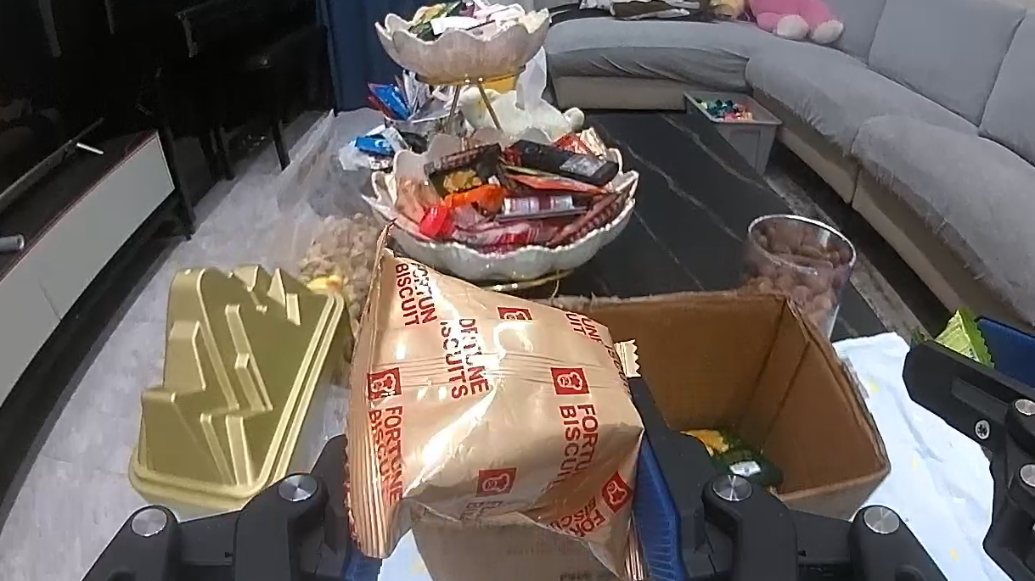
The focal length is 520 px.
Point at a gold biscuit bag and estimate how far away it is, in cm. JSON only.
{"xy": [488, 405], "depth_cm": 8.5}
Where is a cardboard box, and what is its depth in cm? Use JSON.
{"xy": [724, 360], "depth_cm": 33.9}
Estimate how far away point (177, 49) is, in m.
1.254
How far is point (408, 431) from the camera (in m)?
0.082
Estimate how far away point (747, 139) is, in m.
1.622
